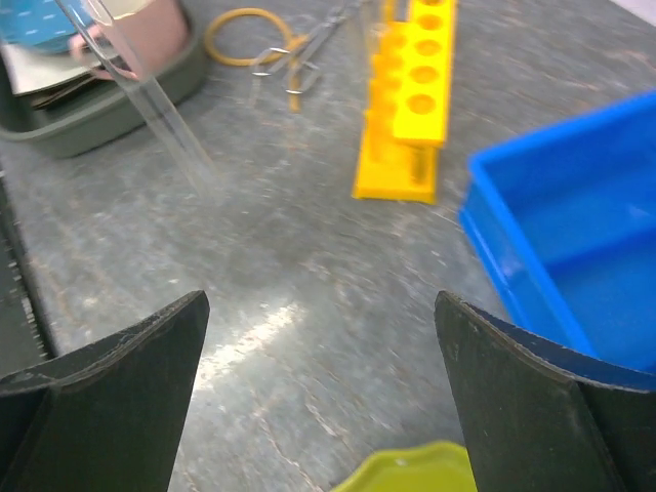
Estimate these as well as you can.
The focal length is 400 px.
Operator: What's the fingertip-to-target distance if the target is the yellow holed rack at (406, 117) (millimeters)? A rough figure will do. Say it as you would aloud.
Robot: Two hundred eighteen millimetres
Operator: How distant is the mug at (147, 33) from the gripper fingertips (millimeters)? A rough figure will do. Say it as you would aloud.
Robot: Three hundred ninety millimetres
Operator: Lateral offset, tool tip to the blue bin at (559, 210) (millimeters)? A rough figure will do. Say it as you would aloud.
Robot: Right by two hundred sixteen millimetres
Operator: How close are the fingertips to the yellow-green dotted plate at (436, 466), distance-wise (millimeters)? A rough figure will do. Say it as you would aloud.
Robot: Two hundred twelve millimetres
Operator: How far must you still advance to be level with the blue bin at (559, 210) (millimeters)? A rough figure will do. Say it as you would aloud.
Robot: One hundred seventy-nine millimetres
